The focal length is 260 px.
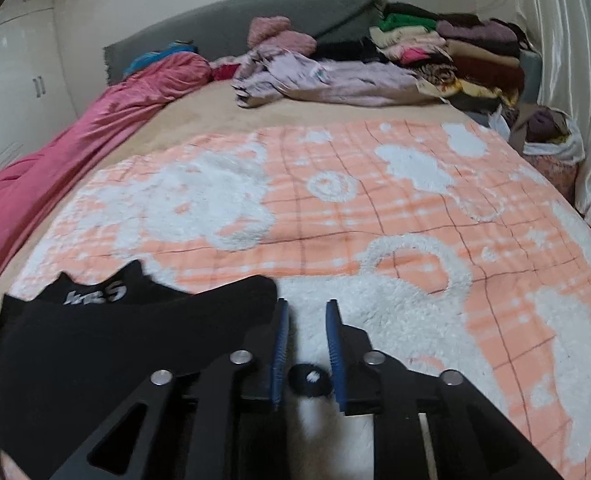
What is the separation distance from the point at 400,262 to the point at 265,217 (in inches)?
5.71

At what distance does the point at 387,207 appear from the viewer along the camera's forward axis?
263 mm

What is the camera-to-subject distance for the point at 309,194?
11.62 inches

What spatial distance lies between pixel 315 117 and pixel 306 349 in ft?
1.61

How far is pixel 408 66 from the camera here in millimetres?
1063

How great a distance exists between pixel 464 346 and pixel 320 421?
11.2 centimetres

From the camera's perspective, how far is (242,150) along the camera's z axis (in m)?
0.41

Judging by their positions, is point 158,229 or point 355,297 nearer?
point 355,297

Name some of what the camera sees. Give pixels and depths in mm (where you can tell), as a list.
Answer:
- stuffed bag (549, 142)
- grey headboard (245, 20)
- shiny curtain (584, 70)
- small dark scrap (310, 380): 151 mm

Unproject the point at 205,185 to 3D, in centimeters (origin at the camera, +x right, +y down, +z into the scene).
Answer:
(-12.7, -7.7, 34.4)

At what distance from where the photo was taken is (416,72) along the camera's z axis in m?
1.05

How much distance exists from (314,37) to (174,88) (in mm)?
967

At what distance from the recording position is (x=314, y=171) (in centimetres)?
33.4

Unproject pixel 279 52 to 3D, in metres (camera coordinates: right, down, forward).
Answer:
(-0.067, -0.682, 0.764)

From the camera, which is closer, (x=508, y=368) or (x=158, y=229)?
(x=508, y=368)

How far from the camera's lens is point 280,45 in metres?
1.19

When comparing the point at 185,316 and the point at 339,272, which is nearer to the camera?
the point at 185,316

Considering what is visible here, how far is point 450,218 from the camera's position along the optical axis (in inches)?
9.35
